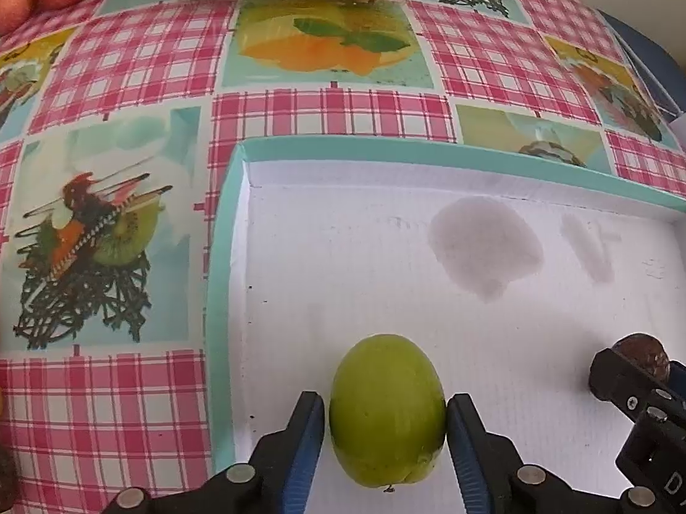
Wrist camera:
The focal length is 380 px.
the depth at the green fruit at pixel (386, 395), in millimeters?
The green fruit at pixel (386, 395) is at a depth of 104 mm.

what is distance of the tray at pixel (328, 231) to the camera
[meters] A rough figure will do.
In camera coordinates, the tray at pixel (328, 231) has a depth of 0.15 m.

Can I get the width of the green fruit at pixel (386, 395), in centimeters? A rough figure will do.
The real width of the green fruit at pixel (386, 395) is roughly 3 cm.

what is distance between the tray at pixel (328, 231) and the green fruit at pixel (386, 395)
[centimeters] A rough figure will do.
A string stretched from the tray at pixel (328, 231) to the green fruit at pixel (386, 395) would measure 8 cm.

